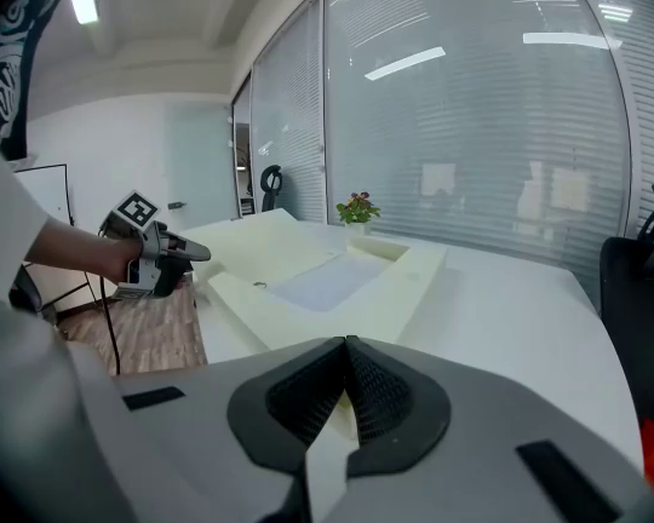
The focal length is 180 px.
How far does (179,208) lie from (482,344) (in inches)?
103.75

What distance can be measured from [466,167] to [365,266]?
1.338 ft

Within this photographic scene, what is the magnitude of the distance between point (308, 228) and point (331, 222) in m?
0.125

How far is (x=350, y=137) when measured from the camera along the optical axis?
25.62 inches

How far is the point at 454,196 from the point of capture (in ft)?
1.425

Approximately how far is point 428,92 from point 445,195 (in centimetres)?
33.6

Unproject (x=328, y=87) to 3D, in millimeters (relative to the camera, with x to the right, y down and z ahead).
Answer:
(-13, -811, 645)

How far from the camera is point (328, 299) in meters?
0.278

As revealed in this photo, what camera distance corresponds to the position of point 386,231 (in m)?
0.655

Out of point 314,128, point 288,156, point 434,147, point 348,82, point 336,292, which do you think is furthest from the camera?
point 288,156

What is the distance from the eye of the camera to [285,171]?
1.098 meters

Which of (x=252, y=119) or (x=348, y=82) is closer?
(x=348, y=82)

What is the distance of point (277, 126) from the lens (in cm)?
104.5

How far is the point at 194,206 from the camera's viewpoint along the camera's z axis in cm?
192.2

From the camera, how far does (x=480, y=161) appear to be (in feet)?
1.138

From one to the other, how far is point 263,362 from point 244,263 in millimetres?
335

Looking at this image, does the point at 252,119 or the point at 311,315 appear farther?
the point at 252,119

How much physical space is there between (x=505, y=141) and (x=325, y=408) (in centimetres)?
62.0

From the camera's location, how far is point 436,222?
0.501 metres

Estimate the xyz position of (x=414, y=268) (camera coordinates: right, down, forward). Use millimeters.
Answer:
(116, 10, 226)

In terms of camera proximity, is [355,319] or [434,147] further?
[434,147]

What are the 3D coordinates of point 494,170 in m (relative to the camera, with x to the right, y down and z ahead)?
(0.434, -0.234, 0.325)

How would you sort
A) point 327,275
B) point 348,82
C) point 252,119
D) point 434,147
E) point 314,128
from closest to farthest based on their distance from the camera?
point 327,275, point 434,147, point 348,82, point 314,128, point 252,119
